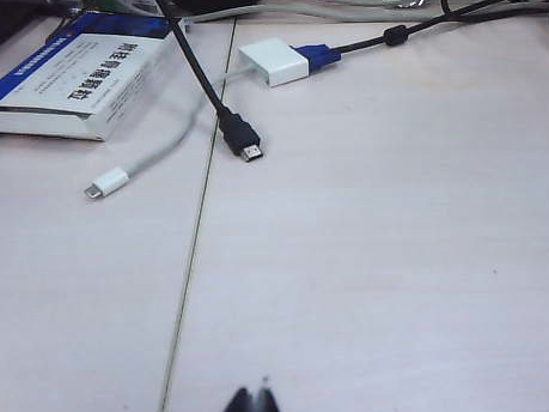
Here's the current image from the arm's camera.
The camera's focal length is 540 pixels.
### Roughly how far is the white adapter at (274, 60) from the blue-white box at (75, 80) in the actual scene? A rough figure will do. Answer in a sentence.
The direct distance between the white adapter at (274, 60) and the blue-white box at (75, 80) works out to 156 mm.

### Find the distance between the blue-white box at (75, 80) and the camera. A rough figure will do. Answer in a sentence.
The distance between the camera and the blue-white box at (75, 80) comes out to 416 mm.

### Could you work out the distance between the spot at (248, 356) and the spot at (217, 224)? A rough figure will do. Reply in plain English.
Straight-line distance, the spot at (248, 356) to the spot at (217, 224): 92 mm.

### How far apart, point to point, are the spot at (81, 84) and the spot at (93, 24)? A rough figure will do. Answer in a sentence.
A straight line from the spot at (81, 84) to the spot at (93, 24) would be 119 mm long.

### need distance the spot at (524, 132) to the spot at (261, 155)
A rough figure will do. Answer in a sentence.
A string stretched from the spot at (524, 132) to the spot at (261, 155) would measure 190 mm.

